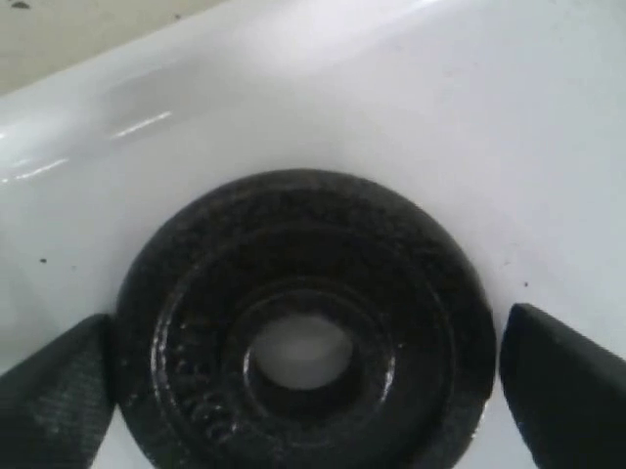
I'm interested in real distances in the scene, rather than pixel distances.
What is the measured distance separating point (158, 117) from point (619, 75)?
0.360 ft

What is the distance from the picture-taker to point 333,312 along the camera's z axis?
0.102 meters

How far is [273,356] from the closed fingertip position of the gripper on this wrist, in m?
0.011

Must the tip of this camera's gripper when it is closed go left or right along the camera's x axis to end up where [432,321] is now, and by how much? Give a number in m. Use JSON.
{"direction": "right", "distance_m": 0.026}

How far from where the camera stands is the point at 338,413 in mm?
104

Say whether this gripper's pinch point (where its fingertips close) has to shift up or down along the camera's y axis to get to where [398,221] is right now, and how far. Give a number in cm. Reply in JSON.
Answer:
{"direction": "up", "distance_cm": 3.0}

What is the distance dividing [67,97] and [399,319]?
86 millimetres

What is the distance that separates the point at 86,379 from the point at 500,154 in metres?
0.108

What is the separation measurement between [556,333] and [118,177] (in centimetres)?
10.3

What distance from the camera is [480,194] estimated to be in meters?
0.121

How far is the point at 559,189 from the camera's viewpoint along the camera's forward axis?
0.122 meters

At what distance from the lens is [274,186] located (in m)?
0.101

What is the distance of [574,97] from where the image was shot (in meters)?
0.117

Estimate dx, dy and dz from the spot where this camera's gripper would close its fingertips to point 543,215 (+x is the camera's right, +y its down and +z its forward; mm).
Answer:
(59, -32, 3)

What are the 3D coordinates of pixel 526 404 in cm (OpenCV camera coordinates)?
(4.7, 4.2, 10.7)

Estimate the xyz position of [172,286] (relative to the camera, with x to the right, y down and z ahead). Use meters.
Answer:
(-0.029, 0.015, 0.101)

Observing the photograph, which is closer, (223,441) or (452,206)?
(223,441)

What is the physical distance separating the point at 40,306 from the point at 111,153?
0.043 meters

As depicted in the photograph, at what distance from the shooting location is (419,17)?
11.1 cm

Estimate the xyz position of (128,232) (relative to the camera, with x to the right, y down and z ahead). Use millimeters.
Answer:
(-45, 4, 119)

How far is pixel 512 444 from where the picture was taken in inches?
5.39

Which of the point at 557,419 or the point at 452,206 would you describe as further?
the point at 452,206

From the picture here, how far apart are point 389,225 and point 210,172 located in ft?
0.149

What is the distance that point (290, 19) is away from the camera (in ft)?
0.343
